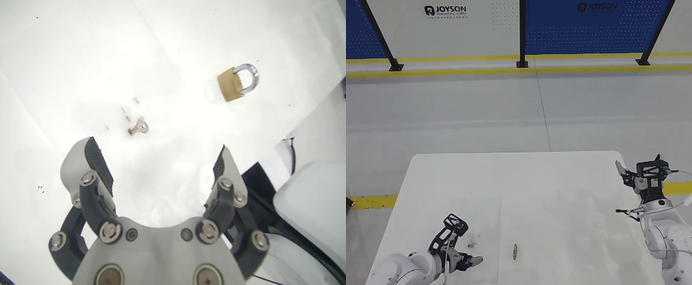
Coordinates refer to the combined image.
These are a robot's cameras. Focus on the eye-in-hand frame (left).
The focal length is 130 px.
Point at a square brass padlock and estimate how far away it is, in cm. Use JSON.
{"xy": [230, 85], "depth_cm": 18.9}
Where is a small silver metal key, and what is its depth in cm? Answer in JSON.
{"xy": [139, 127], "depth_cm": 19.0}
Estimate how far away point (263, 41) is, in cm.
22.0
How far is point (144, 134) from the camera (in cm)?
19.6
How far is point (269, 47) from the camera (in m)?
0.223
